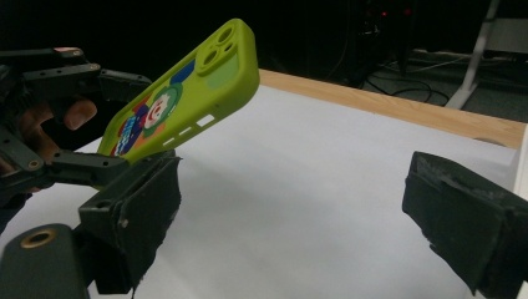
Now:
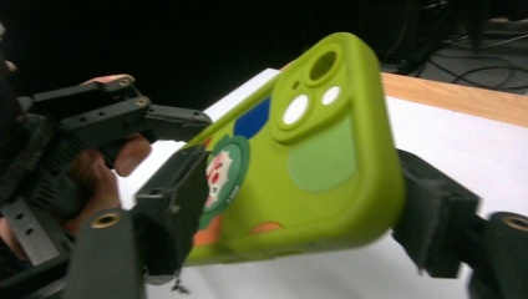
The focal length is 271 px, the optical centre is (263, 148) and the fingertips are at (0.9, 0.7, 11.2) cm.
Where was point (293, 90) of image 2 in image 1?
[209, 49]
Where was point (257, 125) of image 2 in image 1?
[187, 73]
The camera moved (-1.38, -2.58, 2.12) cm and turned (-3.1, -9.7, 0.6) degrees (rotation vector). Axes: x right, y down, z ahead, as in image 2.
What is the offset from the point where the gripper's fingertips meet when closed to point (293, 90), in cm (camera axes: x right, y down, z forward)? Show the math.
In image 1: (209, 49)
Lens distortion: small
Corrected for the turn = (209, 49) rotated by (3.1, 9.7, -0.6) degrees = (254, 34)
Shift in y = 34 − 90 = -56 px
Pixels from centre = 34 − 148 = -114 px
Depth = (focal length × move down − pixels from centre × move ahead) / shift = (271 × (-2.58) − (-114) × 2.12) / (-56) = (-699.18 − (-241.68)) / (-56) = -457.5 / (-56) = 8.2 cm
Right of the camera = (x − centre x) × depth / focal length = (293 − 263) × 8.2 / 271 = 0.9 cm
Down from the camera = (y − centre y) × depth / focal length = (90 − 148) × 8.2 / 271 = -1.8 cm
From the fingertips = (right, down, depth) − fingertips = (0.9, -1.8, 8.2) − (0.9, 0.7, 11.2) = (0.0, -2.5, -3.0) cm
Between the fingers? no
